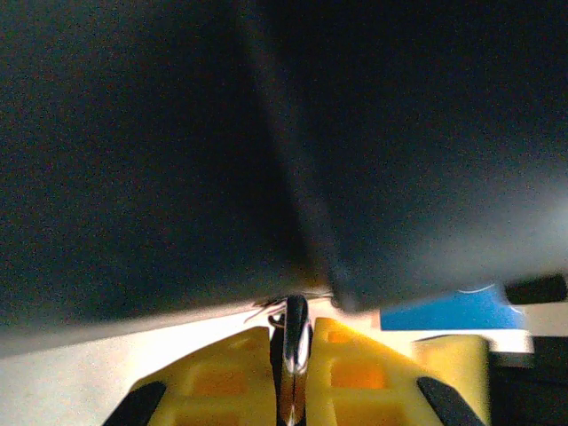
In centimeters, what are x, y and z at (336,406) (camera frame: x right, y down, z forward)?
(0.8, 3.1, 5.6)

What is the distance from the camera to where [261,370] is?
0.067 metres

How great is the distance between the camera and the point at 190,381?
65 mm

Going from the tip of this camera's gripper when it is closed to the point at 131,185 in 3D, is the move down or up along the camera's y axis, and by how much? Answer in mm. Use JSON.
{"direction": "up", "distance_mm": 39}

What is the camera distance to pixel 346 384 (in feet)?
0.231

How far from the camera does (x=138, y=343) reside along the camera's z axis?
0.139 meters

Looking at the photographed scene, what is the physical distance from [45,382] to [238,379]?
0.065 meters

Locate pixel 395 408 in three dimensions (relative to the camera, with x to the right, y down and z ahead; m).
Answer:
(0.019, 0.033, 0.058)

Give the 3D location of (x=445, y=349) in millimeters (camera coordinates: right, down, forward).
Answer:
(84, 71, 180)

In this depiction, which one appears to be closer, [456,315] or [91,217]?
[91,217]

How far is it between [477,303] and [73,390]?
64.8 cm

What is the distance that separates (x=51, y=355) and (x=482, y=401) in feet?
0.679

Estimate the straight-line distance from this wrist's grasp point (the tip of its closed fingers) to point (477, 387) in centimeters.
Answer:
15.4

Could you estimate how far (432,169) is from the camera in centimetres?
5.6

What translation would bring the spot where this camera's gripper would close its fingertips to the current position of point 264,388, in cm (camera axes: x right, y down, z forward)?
(-0.5, -0.4, -3.3)

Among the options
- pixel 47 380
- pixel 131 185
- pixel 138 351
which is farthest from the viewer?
pixel 138 351

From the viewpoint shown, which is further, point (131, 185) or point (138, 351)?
point (138, 351)

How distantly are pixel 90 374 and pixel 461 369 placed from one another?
0.176 m

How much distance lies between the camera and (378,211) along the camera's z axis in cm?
5.9

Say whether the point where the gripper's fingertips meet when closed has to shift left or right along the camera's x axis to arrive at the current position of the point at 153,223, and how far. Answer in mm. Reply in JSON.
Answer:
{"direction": "left", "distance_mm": 23}

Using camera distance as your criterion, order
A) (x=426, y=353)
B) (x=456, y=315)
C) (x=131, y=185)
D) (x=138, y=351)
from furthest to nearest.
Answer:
(x=456, y=315)
(x=426, y=353)
(x=138, y=351)
(x=131, y=185)

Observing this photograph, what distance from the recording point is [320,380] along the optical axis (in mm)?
63

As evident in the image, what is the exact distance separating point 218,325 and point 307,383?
0.166 metres

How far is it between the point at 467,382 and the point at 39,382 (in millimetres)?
192

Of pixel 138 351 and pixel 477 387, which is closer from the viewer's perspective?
pixel 138 351

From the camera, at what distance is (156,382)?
6.3 cm

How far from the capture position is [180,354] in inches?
6.74
